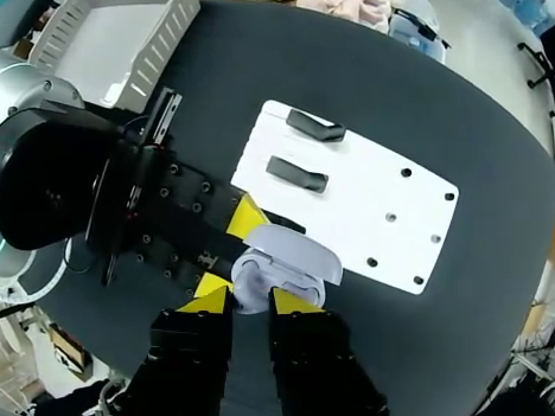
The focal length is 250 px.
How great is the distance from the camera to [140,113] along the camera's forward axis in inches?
12.16

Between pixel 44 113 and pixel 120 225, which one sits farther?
pixel 120 225

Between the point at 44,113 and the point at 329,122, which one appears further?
the point at 329,122

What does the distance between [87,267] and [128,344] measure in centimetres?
15.0

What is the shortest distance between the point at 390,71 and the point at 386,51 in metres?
0.04

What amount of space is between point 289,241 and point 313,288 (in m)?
0.03

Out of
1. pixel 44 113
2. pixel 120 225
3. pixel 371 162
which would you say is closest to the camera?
pixel 44 113

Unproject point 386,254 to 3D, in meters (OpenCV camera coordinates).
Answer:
(0.140, 0.060, 0.297)

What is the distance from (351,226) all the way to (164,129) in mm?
241

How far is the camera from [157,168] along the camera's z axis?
0.12 meters

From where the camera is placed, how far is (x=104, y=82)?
1.027ft

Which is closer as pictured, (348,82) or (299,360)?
(299,360)

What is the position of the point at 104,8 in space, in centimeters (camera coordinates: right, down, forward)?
(-35.8, -42.9, 30.8)

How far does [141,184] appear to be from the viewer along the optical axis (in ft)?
0.39

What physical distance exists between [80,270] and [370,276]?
458mm

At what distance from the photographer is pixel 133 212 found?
0.13m

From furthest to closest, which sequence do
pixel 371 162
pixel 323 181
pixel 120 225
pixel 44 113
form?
1. pixel 371 162
2. pixel 323 181
3. pixel 120 225
4. pixel 44 113

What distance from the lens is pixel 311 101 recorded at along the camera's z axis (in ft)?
0.99

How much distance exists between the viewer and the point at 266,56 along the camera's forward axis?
304 mm

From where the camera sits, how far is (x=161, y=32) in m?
0.25

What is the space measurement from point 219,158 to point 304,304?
0.24 meters

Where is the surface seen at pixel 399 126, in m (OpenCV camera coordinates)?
(0.168, -0.108, 0.299)

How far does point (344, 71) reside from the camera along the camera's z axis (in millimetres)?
300
